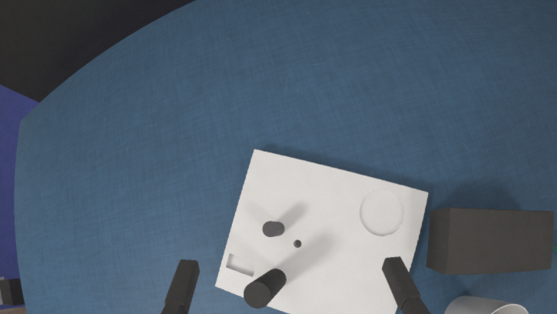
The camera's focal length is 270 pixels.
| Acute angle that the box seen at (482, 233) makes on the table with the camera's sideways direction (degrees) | 5 deg |
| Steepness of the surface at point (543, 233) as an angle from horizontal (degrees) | 0 deg |
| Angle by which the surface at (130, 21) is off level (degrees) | 90 deg |
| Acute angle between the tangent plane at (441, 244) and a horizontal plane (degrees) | 90 deg |
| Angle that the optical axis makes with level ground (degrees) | 71 deg |
